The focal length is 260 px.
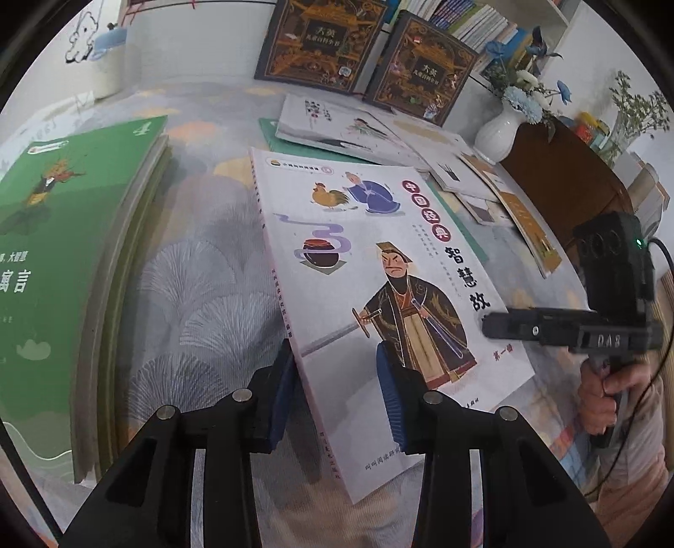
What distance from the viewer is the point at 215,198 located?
155mm

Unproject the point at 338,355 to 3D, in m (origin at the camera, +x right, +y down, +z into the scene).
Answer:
(0.002, 0.036, 0.121)

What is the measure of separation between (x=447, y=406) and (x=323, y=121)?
1.024ft

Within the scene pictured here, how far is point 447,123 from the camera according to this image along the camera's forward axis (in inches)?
20.55

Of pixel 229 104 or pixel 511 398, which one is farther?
pixel 229 104

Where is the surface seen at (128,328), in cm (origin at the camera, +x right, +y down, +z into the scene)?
(-9.9, 2.3, 9.3)

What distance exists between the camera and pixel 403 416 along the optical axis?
0.072m

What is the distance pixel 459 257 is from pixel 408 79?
438 millimetres

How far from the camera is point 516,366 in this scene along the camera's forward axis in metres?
0.148

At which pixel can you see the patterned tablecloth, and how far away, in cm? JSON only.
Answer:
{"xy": [202, 269], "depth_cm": 12.5}

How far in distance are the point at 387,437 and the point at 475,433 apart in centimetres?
5.6

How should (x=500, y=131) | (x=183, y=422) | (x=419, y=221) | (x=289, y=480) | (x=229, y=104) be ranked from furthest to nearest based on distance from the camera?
1. (x=500, y=131)
2. (x=229, y=104)
3. (x=419, y=221)
4. (x=289, y=480)
5. (x=183, y=422)

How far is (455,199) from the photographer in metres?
0.266

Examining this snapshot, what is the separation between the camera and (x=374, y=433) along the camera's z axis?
0.343 ft

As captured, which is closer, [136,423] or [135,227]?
[136,423]

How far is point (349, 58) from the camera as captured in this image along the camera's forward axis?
357 mm

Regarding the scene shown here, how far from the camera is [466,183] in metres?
0.284

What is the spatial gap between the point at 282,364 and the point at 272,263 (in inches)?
2.33
